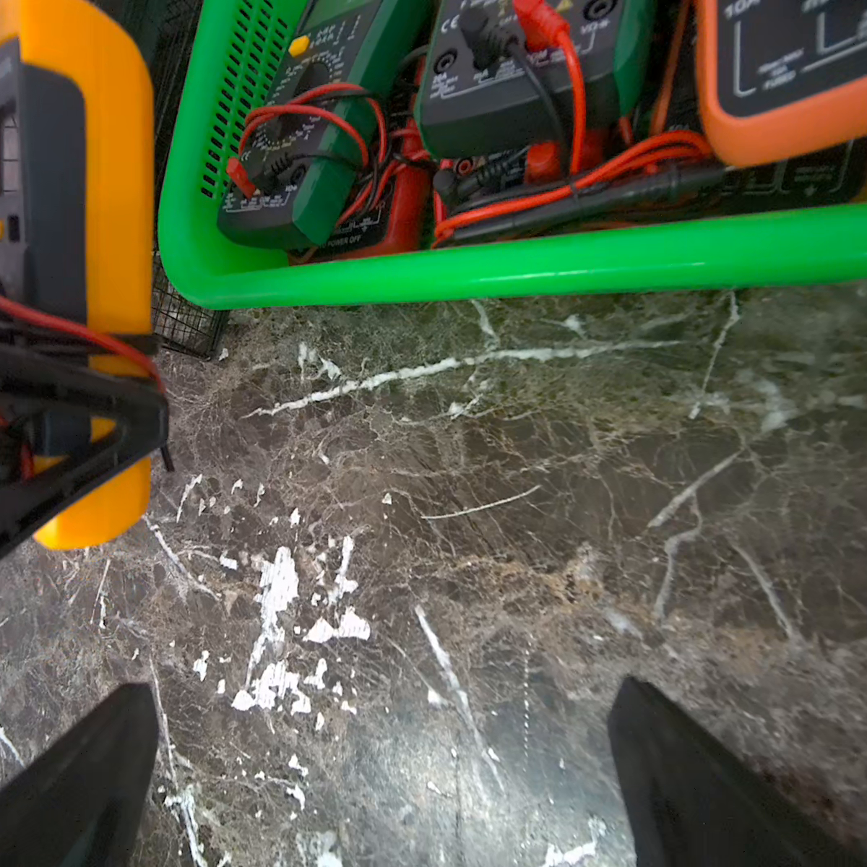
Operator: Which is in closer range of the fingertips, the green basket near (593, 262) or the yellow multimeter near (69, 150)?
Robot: green basket
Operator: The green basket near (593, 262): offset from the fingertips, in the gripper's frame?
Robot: right: 2.4 inches; up: 2.6 inches; forward: 3.4 inches
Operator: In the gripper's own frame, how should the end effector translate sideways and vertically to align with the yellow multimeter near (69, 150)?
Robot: left: 3.3 inches; up: 3.7 inches
